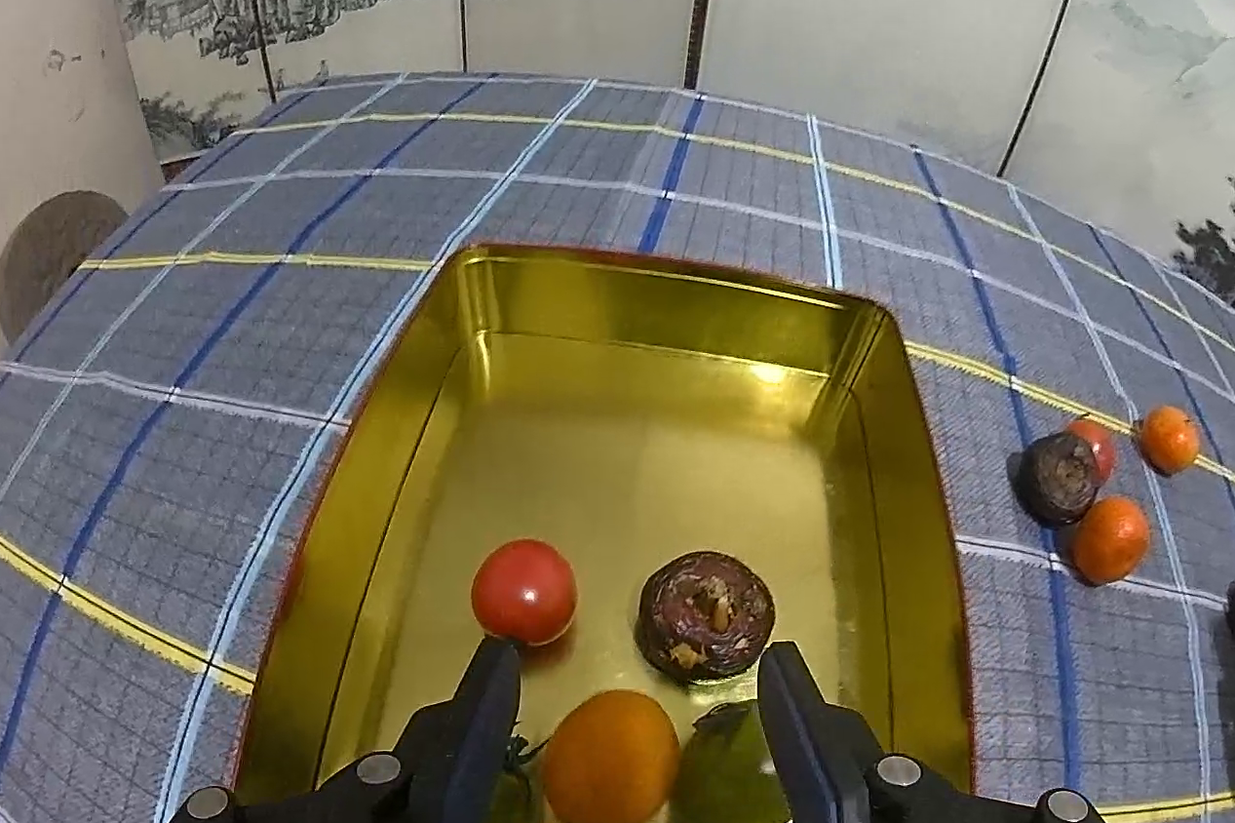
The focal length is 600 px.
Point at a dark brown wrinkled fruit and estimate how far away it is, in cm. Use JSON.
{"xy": [706, 612], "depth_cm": 16.5}
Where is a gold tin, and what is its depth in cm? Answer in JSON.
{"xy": [652, 294], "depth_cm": 22.8}
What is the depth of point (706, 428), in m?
0.232
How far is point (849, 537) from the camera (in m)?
0.210
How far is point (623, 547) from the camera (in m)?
0.201
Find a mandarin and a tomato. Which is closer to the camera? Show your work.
Mandarin: pixel (612, 763), depth ≈ 13.5 cm
Tomato: pixel (524, 591), depth ≈ 16.2 cm
Comparison: 13.5 < 16.2
Closer: mandarin
